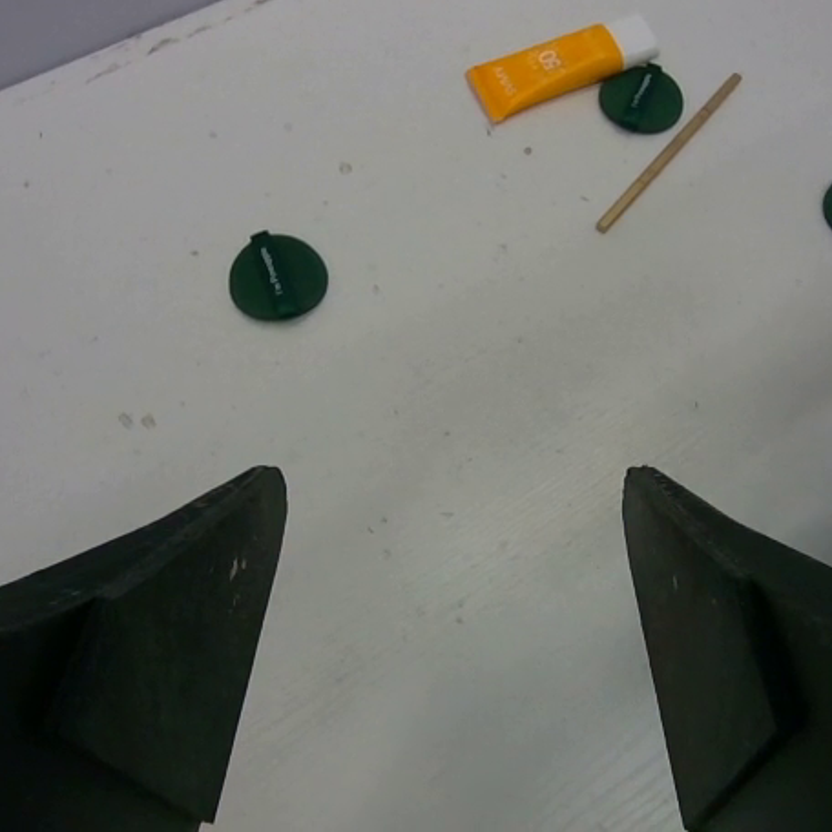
To have a horizontal scan of the image reach the orange-and-white packet at pixel (566, 64) only after the dark green compact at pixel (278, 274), should it begin at the left or right edge?
left
Imagine a barrier running down the left edge of the frame. Which would be nearer to it sideways, the orange-and-white packet at pixel (566, 64) or the dark green compact?
the dark green compact
